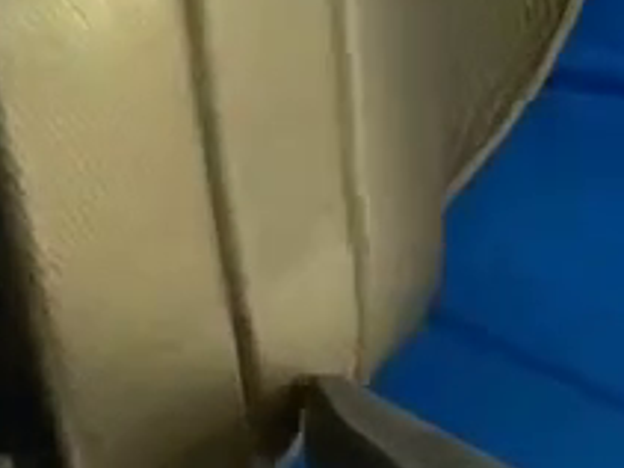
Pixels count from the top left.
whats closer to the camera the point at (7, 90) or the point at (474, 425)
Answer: point at (7, 90)
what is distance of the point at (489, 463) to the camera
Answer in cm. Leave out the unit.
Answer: 9
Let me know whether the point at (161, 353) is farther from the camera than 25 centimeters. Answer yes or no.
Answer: no
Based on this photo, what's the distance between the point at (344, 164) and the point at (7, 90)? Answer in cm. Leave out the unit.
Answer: 5
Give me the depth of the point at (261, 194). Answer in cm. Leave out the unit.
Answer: 11
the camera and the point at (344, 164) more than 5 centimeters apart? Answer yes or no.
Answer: yes
